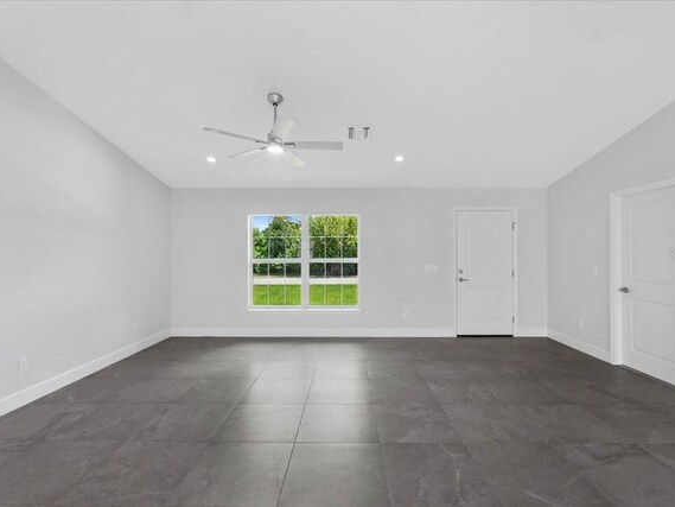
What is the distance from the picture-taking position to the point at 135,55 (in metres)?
2.79

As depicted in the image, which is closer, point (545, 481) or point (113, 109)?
point (545, 481)

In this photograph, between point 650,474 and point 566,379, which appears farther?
point 566,379

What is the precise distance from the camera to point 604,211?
4.02 metres

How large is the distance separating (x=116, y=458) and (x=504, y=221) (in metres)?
5.63

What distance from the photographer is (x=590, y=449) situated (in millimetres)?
2192

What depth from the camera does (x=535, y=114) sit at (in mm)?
3384

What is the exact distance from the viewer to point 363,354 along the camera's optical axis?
4.42 meters

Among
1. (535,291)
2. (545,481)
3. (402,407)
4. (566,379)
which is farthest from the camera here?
(535,291)

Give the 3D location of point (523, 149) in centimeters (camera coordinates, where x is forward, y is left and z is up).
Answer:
(408, -244, 136)

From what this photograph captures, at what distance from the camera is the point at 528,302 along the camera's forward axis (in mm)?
5222

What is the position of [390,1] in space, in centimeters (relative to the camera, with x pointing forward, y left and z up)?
(223, -38, 177)

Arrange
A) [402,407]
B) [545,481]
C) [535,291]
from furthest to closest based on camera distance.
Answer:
[535,291] → [402,407] → [545,481]

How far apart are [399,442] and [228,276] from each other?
400 centimetres

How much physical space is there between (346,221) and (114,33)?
369 centimetres

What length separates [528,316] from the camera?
523cm

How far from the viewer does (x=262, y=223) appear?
18.3ft

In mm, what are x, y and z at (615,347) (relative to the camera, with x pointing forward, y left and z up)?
(3843, -3452, -1163)

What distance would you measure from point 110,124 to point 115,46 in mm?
1313

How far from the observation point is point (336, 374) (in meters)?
3.68

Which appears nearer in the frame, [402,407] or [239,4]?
[239,4]

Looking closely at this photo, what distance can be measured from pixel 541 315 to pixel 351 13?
5200mm

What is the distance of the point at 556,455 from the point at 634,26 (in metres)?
3.22
